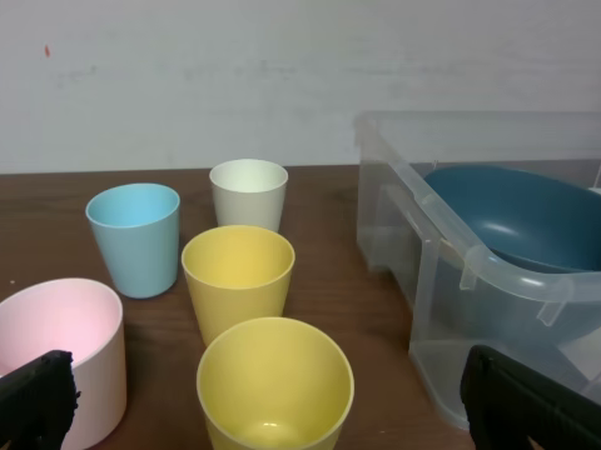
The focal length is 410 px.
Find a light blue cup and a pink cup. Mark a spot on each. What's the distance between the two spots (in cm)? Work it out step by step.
Light blue cup: at (130, 211), depth ≈ 36.3 cm
Pink cup: at (61, 314), depth ≈ 25.9 cm
Difference across the image ≈ 7.0 cm
Depth difference = 36.3 - 25.9 = 10.4 cm
Straight-line distance = √(difference across the image² + depth difference²) = √(7.0² + 10.4²) = 12.5 cm
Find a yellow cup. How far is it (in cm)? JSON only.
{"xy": [237, 258], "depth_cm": 31.8}
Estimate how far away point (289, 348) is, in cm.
22.9
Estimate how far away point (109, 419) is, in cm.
24.5
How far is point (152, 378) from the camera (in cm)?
28.9
